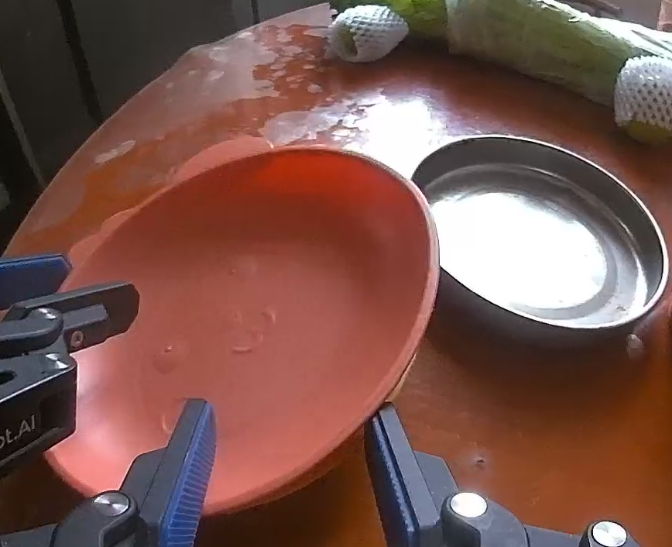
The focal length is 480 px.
The surface at [626, 163] vs the surface at [232, 184]: is the first one farther from the camera? Return a boolean.
True
Does the surface at [434, 208] or the surface at [186, 327] sit farther from the camera?
surface at [434, 208]
Find the distance between the surface at [570, 369] and the surface at [473, 302]. In millimetres, please. Number only.
52
Kindly provide the distance between the surface at [567, 426] and the surface at [434, 208]. In millimetres, please. Number only.
130
Find the depth of the surface at [567, 426]. In millimetres, please. Number only.
160
please estimate depth for the surface at [570, 369]
In millimetres, please. Number only.
177
